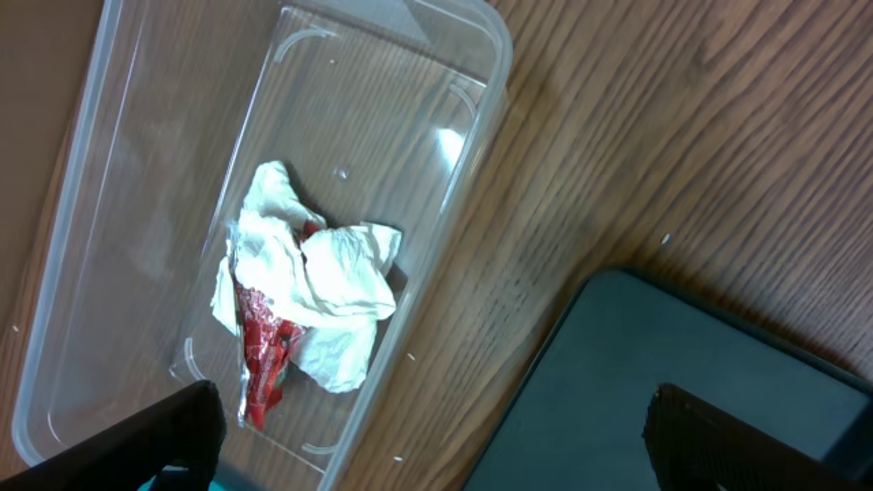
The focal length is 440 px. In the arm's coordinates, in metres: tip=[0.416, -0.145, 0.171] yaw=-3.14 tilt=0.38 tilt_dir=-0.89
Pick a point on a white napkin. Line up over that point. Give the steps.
White napkin: pixel (329, 293)
Going straight down, the gripper lands at: (507, 264)
Error right in the picture: about -0.100 m
Error up in the picture: about -0.017 m
Picture right, in the arm's axes = (cos(yaw), sin(yaw)) = (cos(-3.14), sin(-3.14)) = (-1.000, -0.002)
Picture up, in the arm's axes = (-sin(yaw), cos(yaw)) = (0.002, -1.000)
Move = error right * picture right + error up * picture up = -0.100 * (-1.000, -0.002) + (-0.017) * (0.002, -1.000) = (0.100, 0.017) m
Goal = tip + move = (0.416, -0.145) + (0.100, 0.017) = (0.516, -0.128) m
Distance to move = sqrt(0.100^2 + 0.017^2) = 0.101 m
Lined up before moving (within 0.02 m)? 0.101 >= 0.02, so no
